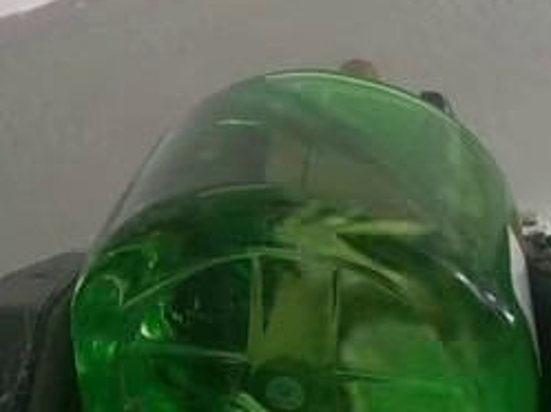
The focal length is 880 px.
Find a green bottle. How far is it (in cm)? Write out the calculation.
Location: (306, 337)
Edge pixels: (76, 344), (524, 285)
Apparent size = sqrt((524 - 76)**2 + (344 - 285)**2) = 452 px
Physical size ~ 4.1 cm
Distance from the camera = focal length * physical size / apparent size = 880 * 4.1 / 452 = 8.0 cm
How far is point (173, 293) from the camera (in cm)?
7.7
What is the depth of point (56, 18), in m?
0.624
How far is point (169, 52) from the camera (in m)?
0.654
